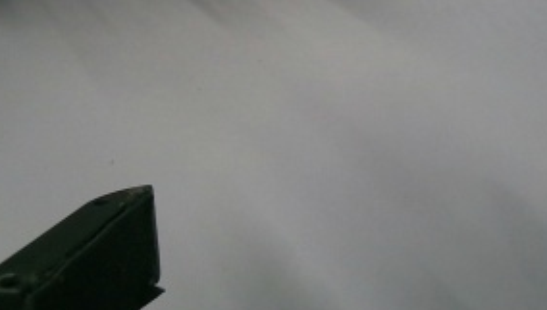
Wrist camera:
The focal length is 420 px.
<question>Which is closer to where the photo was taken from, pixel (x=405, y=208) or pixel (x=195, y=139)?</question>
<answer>pixel (x=405, y=208)</answer>
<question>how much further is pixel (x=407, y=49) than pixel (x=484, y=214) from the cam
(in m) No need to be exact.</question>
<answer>0.06</answer>
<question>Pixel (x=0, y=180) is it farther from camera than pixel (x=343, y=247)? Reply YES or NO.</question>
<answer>YES.</answer>
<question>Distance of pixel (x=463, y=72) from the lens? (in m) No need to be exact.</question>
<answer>0.18</answer>
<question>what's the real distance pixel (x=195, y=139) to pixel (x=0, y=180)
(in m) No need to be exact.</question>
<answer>0.09</answer>
